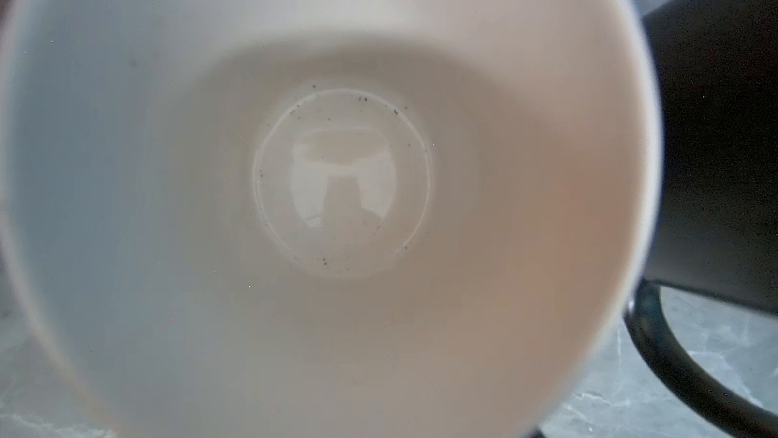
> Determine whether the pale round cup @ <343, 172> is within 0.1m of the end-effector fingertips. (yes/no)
Yes.
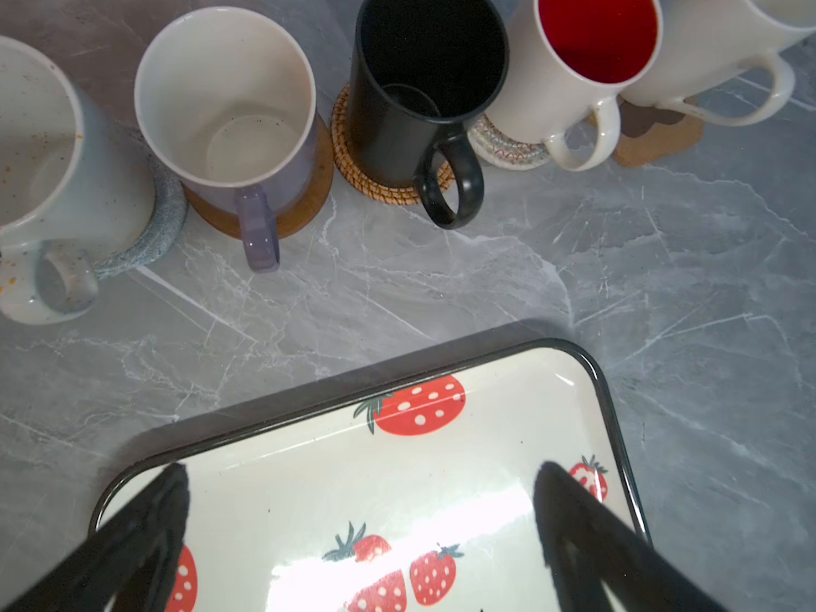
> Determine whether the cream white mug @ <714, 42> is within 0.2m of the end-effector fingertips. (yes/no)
No.
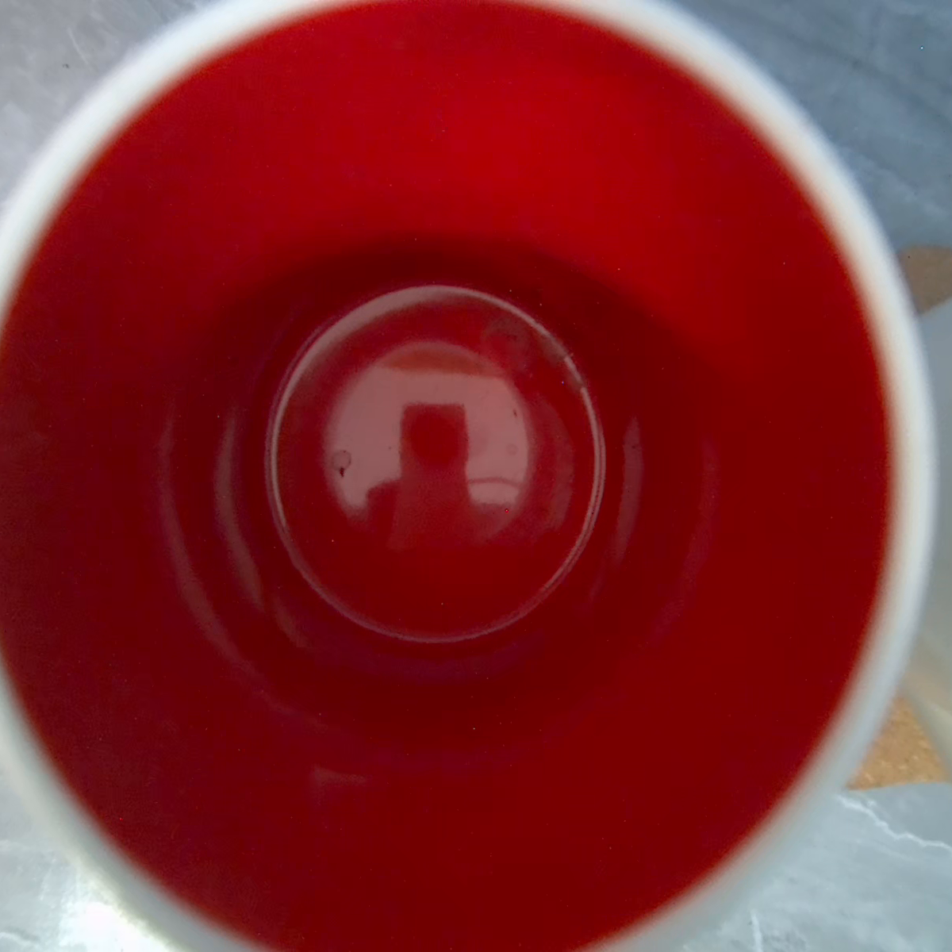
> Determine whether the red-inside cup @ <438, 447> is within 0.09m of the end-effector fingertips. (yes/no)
Yes.
